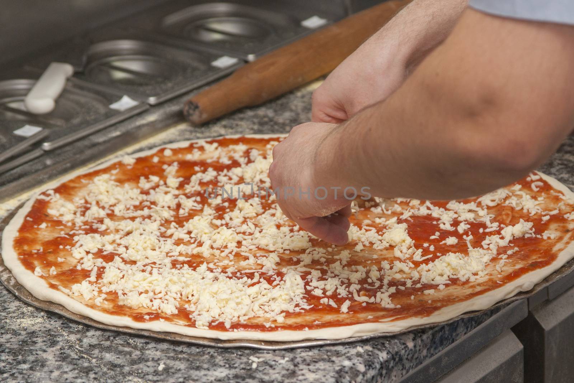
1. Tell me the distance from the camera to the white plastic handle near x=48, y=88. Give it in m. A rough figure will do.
about 1.8 meters
